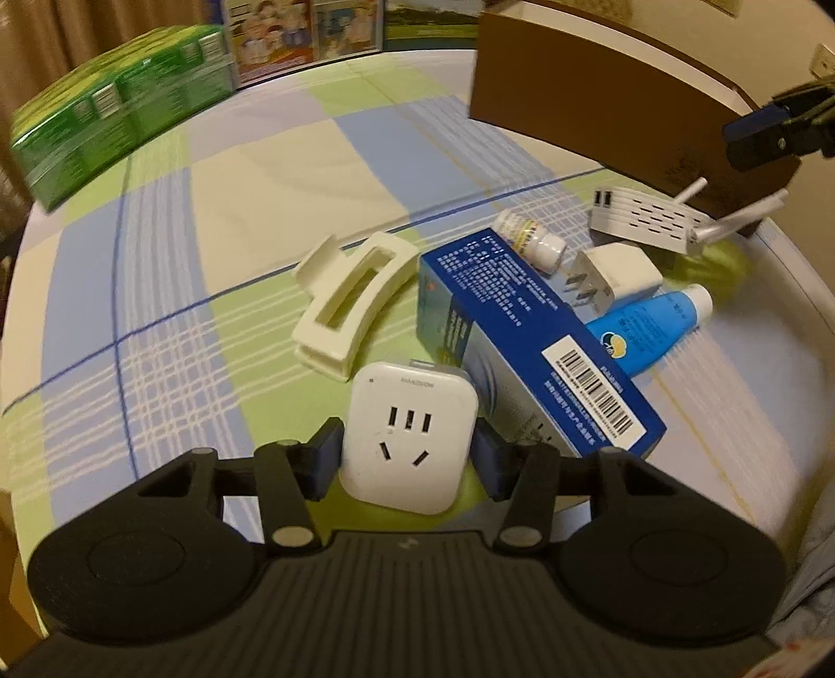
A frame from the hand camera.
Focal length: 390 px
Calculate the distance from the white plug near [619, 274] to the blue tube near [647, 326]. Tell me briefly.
My estimate is 3.6 cm.
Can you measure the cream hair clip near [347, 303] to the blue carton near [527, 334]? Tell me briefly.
10.1 cm
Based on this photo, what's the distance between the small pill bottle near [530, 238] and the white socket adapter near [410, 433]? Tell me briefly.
The distance is about 15.4 cm.
